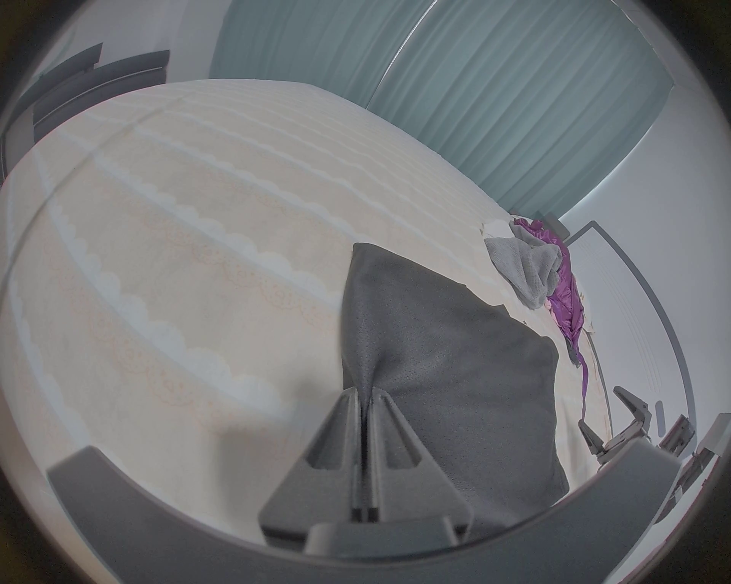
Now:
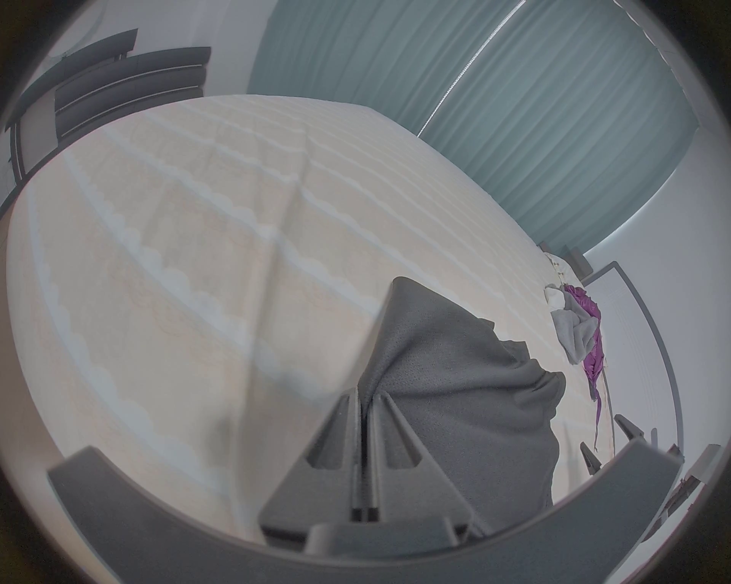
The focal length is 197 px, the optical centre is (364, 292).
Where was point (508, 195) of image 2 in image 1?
[467, 159]
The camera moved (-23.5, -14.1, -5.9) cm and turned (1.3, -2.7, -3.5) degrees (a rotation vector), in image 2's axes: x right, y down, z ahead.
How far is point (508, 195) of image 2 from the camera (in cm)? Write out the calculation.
Same point in image 1: (467, 159)
Lens distortion: too large to triangulate
Estimated depth ≈ 117.8 cm
